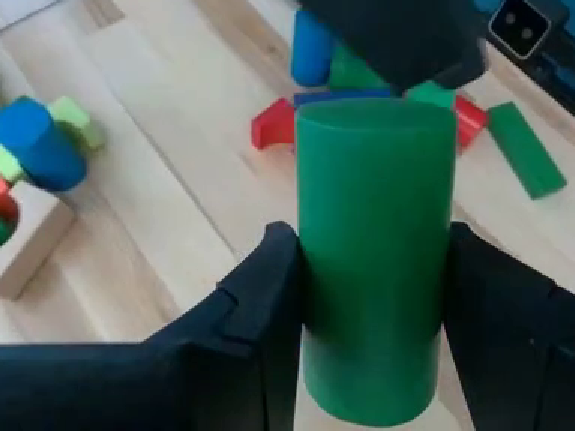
the blue block at pixel 26,131–the green cylinder at pixel 373,143 distance (centimeters):
25.6
estimated width of the blue block at pixel 26,131 (centimeters):
3.0
the blue block at pixel 26,131 major axis length (centimeters):
6.3
closest between the blue block at pixel 26,131 and the green cylinder at pixel 373,143:
green cylinder
